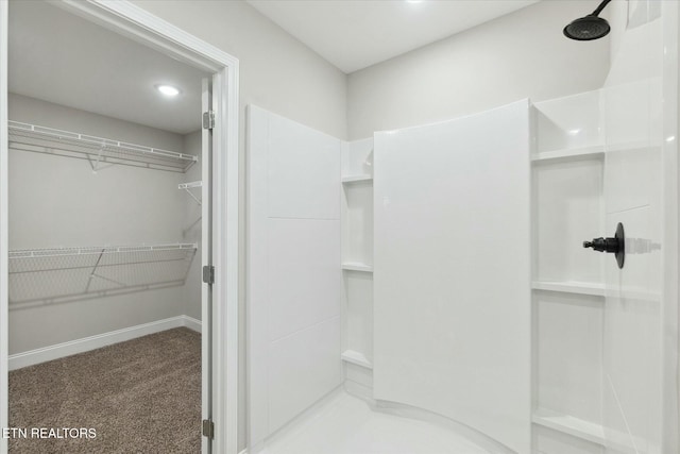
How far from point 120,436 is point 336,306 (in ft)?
5.16

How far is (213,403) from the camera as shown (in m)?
1.61

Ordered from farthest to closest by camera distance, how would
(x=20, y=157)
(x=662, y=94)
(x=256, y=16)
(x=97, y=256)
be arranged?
(x=97, y=256) → (x=20, y=157) → (x=256, y=16) → (x=662, y=94)

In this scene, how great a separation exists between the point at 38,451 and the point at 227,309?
1.53 m

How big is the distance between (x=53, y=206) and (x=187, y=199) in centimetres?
131

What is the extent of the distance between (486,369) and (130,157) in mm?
4085

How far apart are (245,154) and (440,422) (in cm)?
199

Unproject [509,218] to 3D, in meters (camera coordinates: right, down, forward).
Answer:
(0.90, -0.05, 1.67)

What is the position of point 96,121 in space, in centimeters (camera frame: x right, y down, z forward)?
(-262, -113, 336)

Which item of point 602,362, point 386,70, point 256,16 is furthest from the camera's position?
point 386,70

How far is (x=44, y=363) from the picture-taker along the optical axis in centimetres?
300

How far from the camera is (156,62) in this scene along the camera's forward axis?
2.29m

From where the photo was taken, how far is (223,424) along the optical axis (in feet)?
5.18

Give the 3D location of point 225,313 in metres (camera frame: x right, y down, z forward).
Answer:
(-0.58, 0.44, 1.58)

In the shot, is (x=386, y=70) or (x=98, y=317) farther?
(x=98, y=317)

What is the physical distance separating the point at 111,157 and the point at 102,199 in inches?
18.6

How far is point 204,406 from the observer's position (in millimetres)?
1630

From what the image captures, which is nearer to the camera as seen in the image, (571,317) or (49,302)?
(571,317)

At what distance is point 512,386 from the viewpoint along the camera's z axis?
5.43ft

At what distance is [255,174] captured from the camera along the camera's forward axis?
171 cm

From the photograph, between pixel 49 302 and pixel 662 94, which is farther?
pixel 49 302

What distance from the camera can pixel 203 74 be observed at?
2475mm

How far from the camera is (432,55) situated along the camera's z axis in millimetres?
2117
